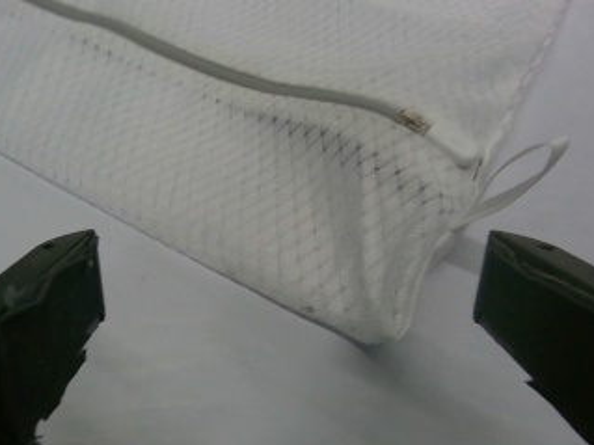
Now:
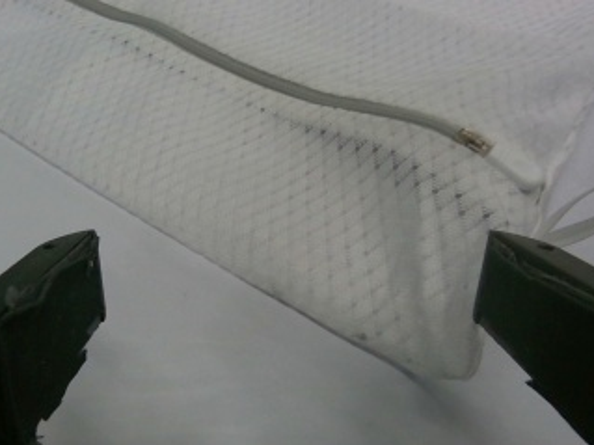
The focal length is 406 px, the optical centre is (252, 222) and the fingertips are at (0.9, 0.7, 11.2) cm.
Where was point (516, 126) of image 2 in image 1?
[455, 107]
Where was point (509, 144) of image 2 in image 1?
[447, 123]
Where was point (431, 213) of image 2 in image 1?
[372, 189]
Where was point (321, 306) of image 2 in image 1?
[271, 283]
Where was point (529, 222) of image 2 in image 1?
[465, 195]
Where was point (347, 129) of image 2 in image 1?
[297, 115]
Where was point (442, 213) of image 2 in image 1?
[382, 189]
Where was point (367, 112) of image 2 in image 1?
[315, 99]
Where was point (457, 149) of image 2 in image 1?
[397, 130]
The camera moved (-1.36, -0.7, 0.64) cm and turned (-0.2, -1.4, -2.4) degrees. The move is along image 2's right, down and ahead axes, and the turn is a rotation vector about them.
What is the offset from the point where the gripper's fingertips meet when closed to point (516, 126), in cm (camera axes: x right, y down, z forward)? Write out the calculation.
Same point in image 1: (455, 107)
Lens distortion: small
With the camera's turn undone = (455, 107) rotated by (0.2, 1.4, 2.4) degrees = (473, 113)
Parallax in x = 473 - 516 = -43 px
Pixels from centre = 473 - 252 = 221 px
Depth = (focal length * move right - pixels from centre * move ahead) / parallax = (406 * (-1.36) - 221 * 0.64) / (-43) = (-552.16 - 141.44) / (-43) = -693.6 / (-43) = 16.1 cm
Right of the camera ~ 10.6 cm
Down from the camera ~ -3.9 cm
Offset = (right, down, depth) - fingertips = (10.6, -3.9, 16.1) - (0.9, 0.7, 11.2) = (9.7, -4.6, 4.9) cm
If I closed now, would that point be between the fingertips? no
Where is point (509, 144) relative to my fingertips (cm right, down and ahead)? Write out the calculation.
Same point in image 1: (447, 123)
Lens distortion: small
With the camera's turn undone = (447, 123) rotated by (0.2, 1.4, 2.4) degrees = (464, 129)
Parallax in x = 464 - 509 = -45 px
Pixels from centre = 464 - 252 = 212 px
Depth = (focal length * move right - pixels from centre * move ahead) / parallax = (406 * (-1.36) - 212 * 0.64) / (-45) = (-552.16 - 135.68) / (-45) = -687.84 / (-45) = 15.3 cm
Right of the camera = (x - centre x) * depth / focal length = (509 - 252) * 15.3 / 406 = 9.7 cm
Down from the camera = (y - centre y) * depth / focal length = (144 - 222) * 15.3 / 406 = -2.9 cm
Offset = (right, down, depth) - fingertips = (9.7, -2.9, 15.3) - (0.9, 0.7, 11.2) = (8.8, -3.6, 4.1) cm
If I closed now, would that point be between the fingertips? no
